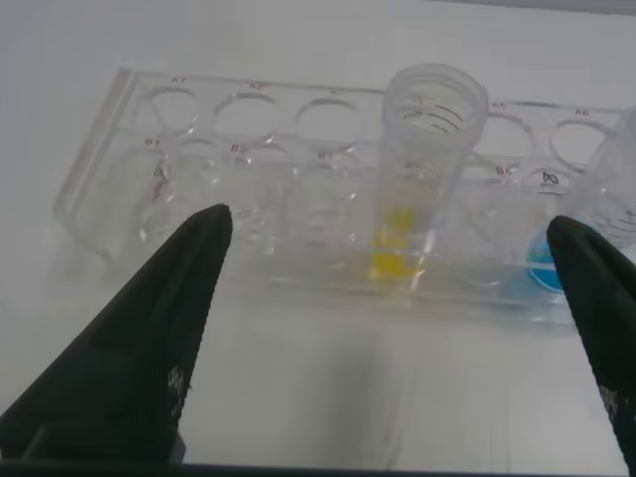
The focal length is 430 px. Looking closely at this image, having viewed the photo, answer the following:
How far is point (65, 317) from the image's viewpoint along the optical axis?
0.754 feet

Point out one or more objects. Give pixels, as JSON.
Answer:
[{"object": "tube rack", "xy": [198, 159]}]

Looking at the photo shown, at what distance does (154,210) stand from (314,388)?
5.42 inches

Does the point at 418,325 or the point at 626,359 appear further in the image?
the point at 418,325

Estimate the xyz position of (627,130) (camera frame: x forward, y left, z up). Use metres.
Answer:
(0.125, -0.096, 0.034)

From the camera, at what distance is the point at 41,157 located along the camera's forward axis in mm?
282

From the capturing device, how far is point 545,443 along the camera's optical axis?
0.601 ft

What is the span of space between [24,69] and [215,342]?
0.837 feet

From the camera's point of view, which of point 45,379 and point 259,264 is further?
point 259,264

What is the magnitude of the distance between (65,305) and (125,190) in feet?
0.240

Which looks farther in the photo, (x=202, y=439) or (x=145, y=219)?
(x=145, y=219)

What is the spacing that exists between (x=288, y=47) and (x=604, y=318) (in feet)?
0.965

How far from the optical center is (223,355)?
0.214m

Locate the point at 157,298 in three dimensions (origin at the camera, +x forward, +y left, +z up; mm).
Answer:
(83, 30, -11)

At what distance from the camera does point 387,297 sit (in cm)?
22.1

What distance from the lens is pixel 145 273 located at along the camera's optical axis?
0.292 ft

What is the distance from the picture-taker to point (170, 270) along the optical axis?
8.9cm

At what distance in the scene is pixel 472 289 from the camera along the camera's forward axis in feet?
0.717
